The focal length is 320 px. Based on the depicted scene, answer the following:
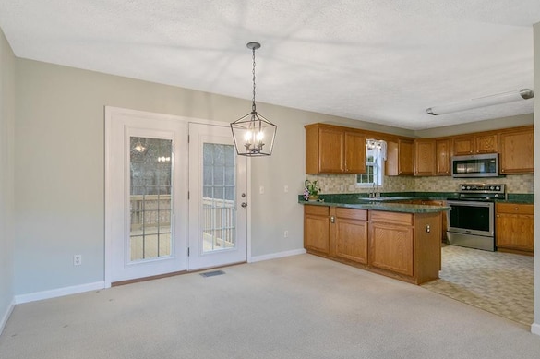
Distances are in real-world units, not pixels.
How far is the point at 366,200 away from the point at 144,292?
4084 millimetres

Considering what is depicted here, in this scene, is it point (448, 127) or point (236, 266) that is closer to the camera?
point (236, 266)

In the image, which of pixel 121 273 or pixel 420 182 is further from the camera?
pixel 420 182

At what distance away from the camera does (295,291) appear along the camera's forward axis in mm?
3471

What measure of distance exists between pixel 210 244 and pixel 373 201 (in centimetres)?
308

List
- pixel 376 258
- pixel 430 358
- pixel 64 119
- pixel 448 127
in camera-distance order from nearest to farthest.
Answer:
pixel 430 358 < pixel 64 119 < pixel 376 258 < pixel 448 127

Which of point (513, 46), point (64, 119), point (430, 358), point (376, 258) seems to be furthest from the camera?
point (376, 258)

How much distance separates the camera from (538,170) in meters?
2.41

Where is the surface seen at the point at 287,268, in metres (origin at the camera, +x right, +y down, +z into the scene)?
(0.24, 1.23, 4.39)

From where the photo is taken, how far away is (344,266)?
14.7ft

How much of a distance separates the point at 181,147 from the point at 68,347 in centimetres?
245

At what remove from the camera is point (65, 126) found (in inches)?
134

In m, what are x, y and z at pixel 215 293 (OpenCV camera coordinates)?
(-0.59, 1.22, 3.43)

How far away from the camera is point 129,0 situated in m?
2.16

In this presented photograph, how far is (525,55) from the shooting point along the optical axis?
3.04 meters

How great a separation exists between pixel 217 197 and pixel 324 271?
1.77 m

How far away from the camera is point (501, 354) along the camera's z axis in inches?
86.0

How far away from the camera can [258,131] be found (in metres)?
3.05

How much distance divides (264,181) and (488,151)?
432 cm

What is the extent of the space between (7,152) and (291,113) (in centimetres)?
367

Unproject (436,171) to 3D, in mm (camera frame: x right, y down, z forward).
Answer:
(3551, -177, 6724)

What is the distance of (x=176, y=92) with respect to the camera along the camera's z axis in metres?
4.10
